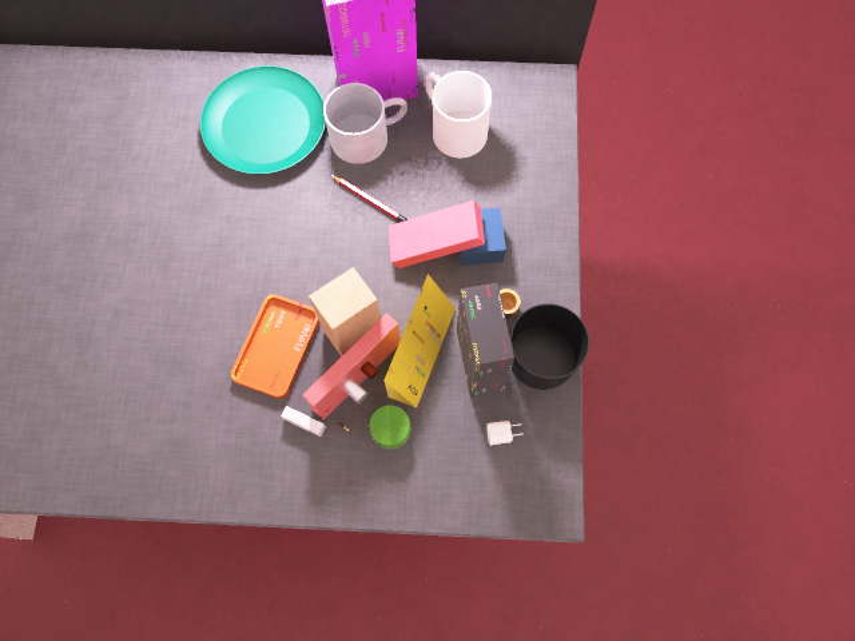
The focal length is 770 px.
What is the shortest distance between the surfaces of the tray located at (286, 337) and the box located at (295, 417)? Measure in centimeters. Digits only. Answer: 2
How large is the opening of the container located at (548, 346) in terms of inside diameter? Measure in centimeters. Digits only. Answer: 10
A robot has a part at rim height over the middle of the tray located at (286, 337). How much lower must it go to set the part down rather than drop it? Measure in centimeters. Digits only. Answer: 1
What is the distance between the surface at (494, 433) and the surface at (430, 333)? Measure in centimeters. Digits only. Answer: 16
